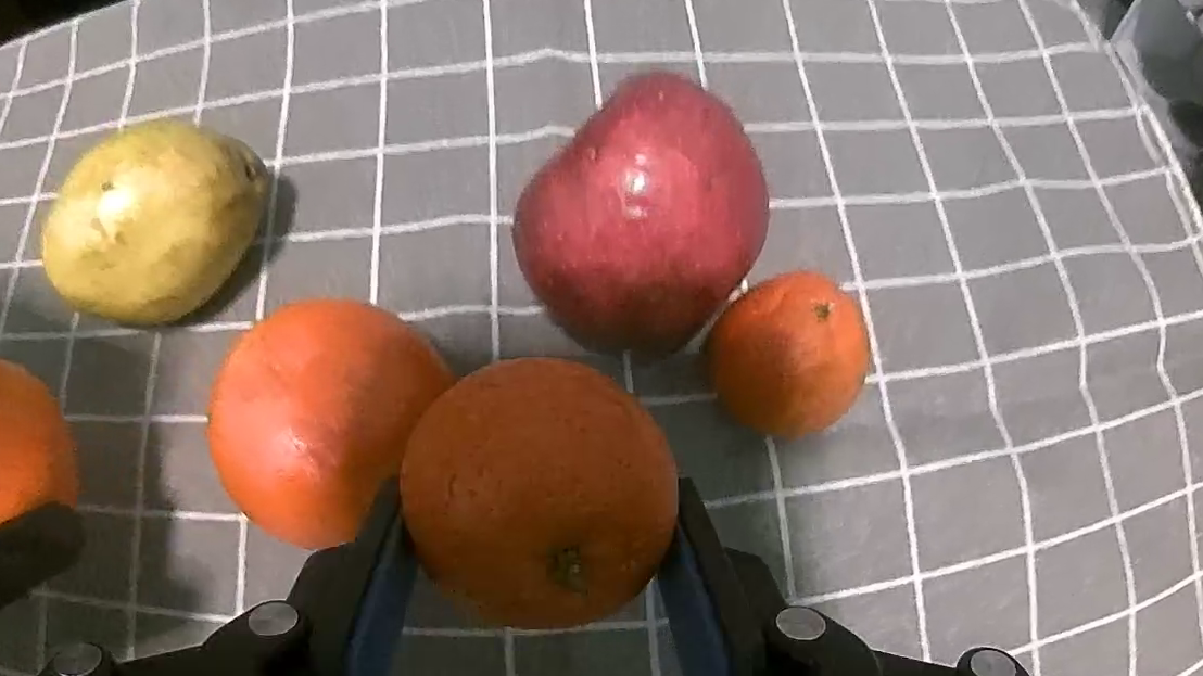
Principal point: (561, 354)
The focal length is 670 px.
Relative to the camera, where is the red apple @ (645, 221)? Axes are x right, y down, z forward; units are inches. 1.0, -1.0, 6.0
